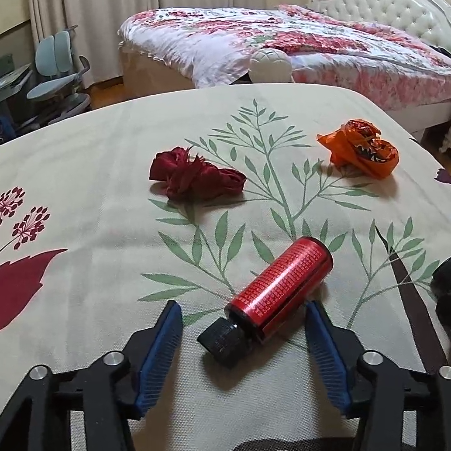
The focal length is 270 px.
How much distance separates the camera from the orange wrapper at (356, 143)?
About 176 millimetres.
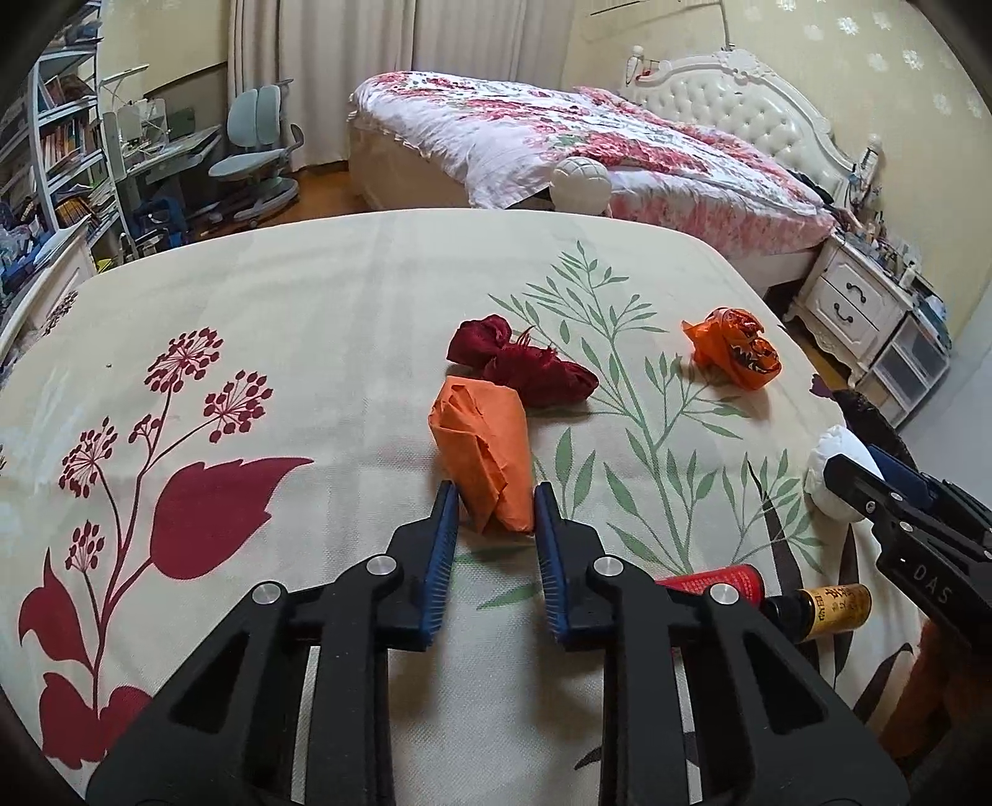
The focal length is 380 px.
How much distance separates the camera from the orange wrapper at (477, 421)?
About 117 millimetres.
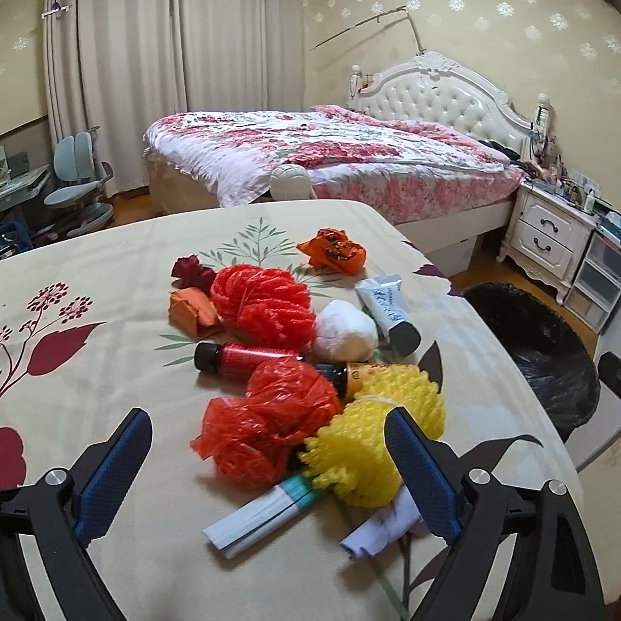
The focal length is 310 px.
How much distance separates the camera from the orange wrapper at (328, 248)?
About 283 millimetres.
